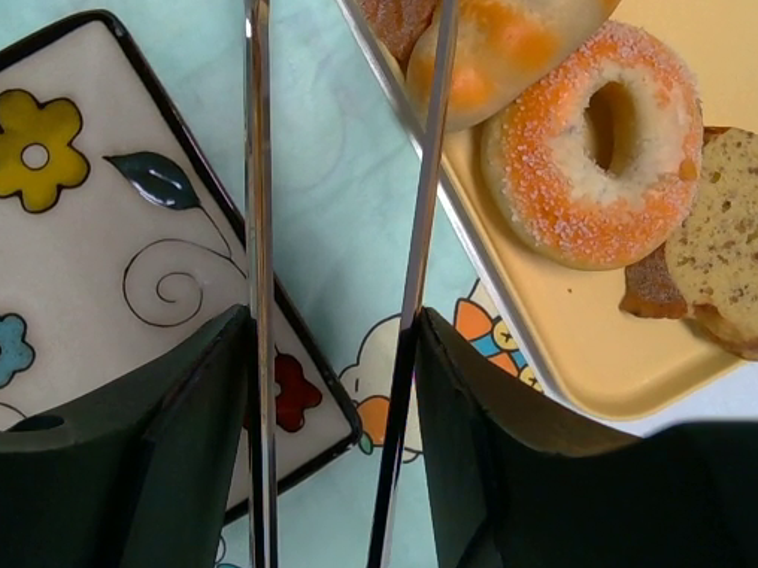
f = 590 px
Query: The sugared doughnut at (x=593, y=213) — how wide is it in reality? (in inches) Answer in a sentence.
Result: The width of the sugared doughnut at (x=593, y=213) is 3.4 in.
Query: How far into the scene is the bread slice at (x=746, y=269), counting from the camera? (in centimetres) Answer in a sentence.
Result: The bread slice at (x=746, y=269) sits 23.8 cm from the camera.
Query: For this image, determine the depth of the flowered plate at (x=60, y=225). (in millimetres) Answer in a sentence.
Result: The estimated depth of the flowered plate at (x=60, y=225) from the camera is 243 mm.
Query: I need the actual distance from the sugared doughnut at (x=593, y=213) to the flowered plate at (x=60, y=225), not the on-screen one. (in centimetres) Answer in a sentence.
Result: As the crow flies, the sugared doughnut at (x=593, y=213) to the flowered plate at (x=60, y=225) is 21.4 cm.
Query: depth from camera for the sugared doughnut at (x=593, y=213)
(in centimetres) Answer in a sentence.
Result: The estimated depth of the sugared doughnut at (x=593, y=213) from the camera is 21.9 cm.
